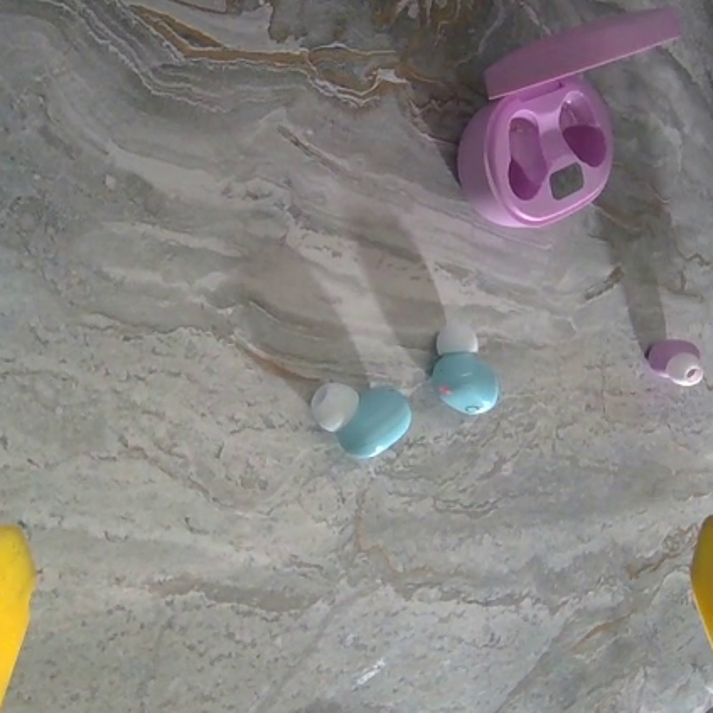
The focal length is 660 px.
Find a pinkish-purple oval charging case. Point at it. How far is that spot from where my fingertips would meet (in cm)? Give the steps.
Where the fingertips would meet: pixel (358, 558), depth ≈ 9.3 cm
Pinkish-purple oval charging case: pixel (536, 149), depth ≈ 19.7 cm
Ahead = object depth − fingertip depth = 19.7 − 9.3 = 10.4 cm
Right of the fingertips ≈ 5.5 cm
Down from the fingertips ≈ -8.3 cm
Total distance = √(ahead² + right² + down²) = √(10.4² + 5.5² + (-8.3)²) = 14.4 cm
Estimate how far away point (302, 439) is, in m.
0.17
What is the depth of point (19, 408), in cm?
13.6
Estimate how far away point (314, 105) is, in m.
0.17
